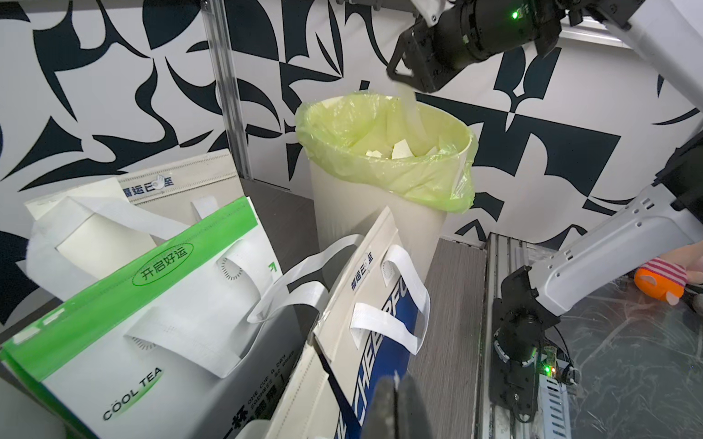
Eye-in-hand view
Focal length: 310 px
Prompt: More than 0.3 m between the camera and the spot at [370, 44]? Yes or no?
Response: Yes

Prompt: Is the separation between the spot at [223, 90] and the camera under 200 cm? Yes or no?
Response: Yes

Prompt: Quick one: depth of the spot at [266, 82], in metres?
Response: Approx. 0.795 m

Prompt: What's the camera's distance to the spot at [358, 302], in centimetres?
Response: Approx. 30.6 cm

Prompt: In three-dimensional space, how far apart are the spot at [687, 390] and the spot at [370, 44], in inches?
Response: Approx. 32.8 in

